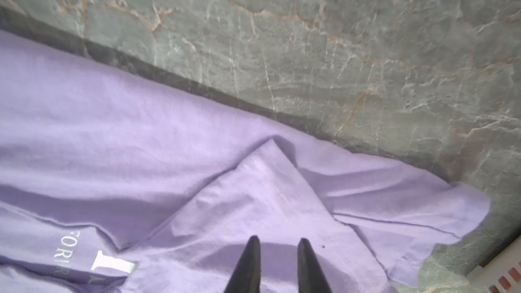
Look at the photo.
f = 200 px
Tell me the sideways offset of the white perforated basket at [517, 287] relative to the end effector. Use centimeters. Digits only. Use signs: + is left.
-18.1
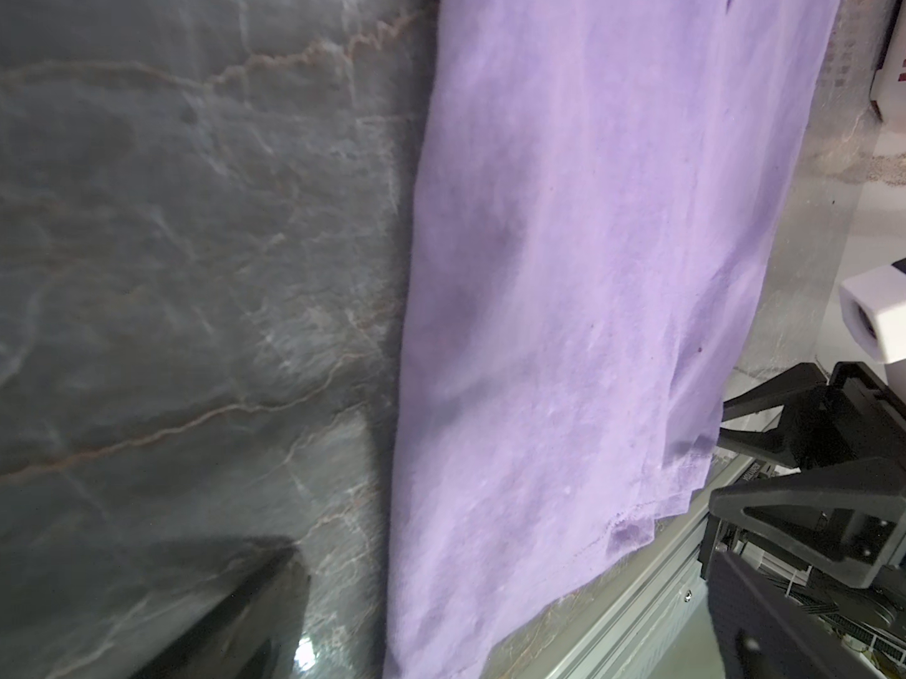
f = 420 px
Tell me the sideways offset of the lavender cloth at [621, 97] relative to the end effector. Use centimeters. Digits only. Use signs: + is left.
-3.1
